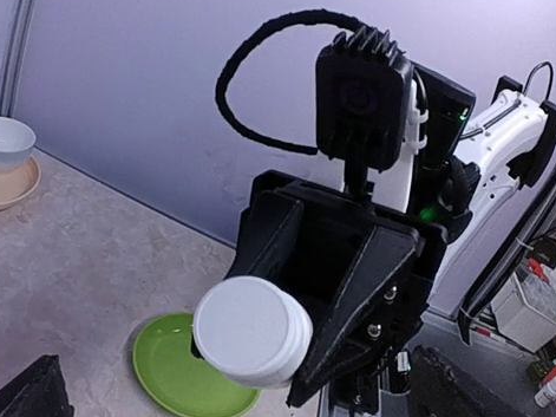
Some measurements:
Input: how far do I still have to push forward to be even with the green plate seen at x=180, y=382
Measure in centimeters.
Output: The approach depth from the fingertips to the green plate seen at x=180, y=382 is about 20.8 cm.
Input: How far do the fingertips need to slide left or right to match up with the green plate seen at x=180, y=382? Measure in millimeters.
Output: Seen from the wrist camera, the green plate seen at x=180, y=382 is offset from the fingertips by 57 mm left.
